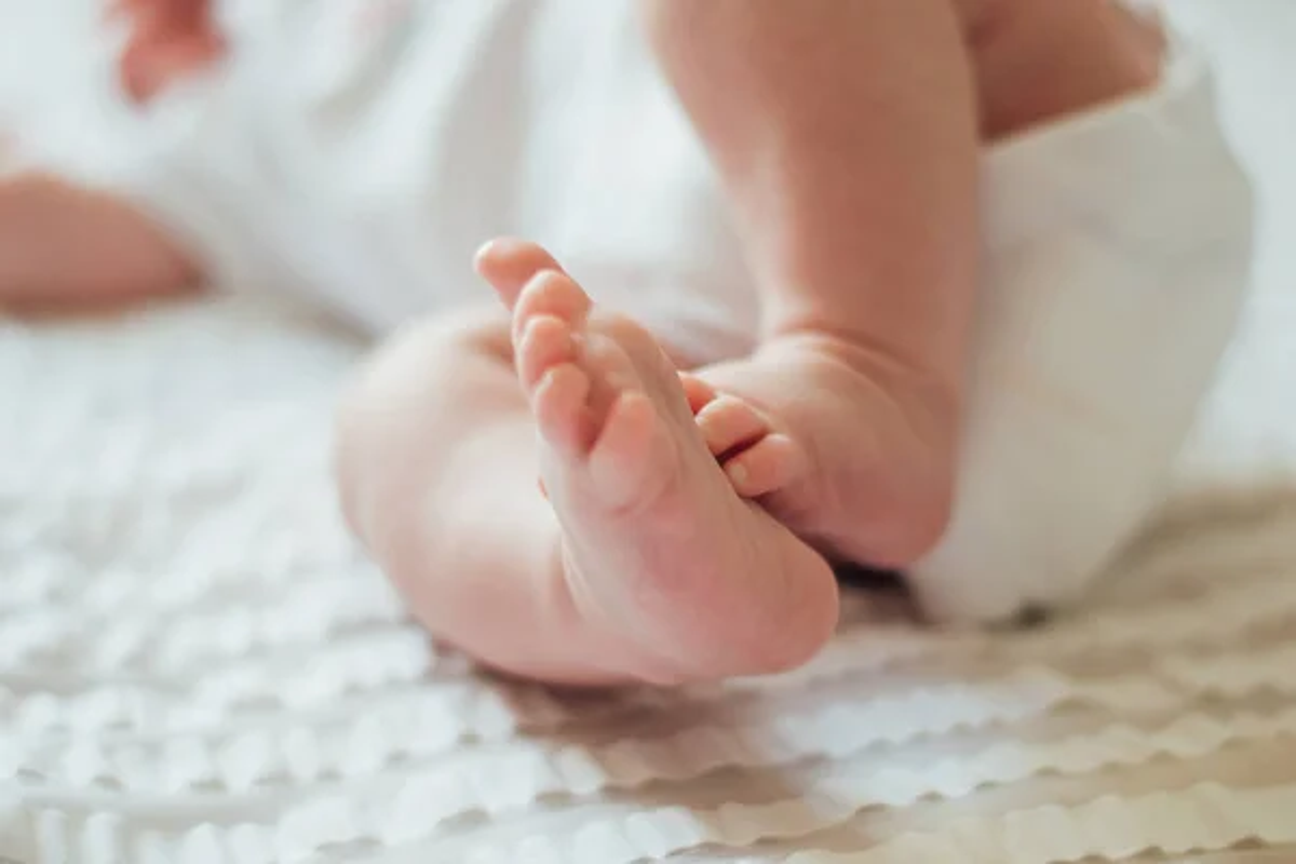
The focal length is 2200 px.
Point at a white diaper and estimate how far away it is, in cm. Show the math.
Location: (1089, 342)
Edges: (999, 618), (1189, 48)
Size in pixels = √((1189 − 999)² + (618 − 48)²) = 601 px
True size ≈ 13.0 cm
Depth = focal length × true size ÷ size in pixels = 2200 × 13.0 ÷ 601 = 47.6 cm
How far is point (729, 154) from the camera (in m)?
0.451
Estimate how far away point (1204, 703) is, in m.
0.449
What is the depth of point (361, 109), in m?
0.636
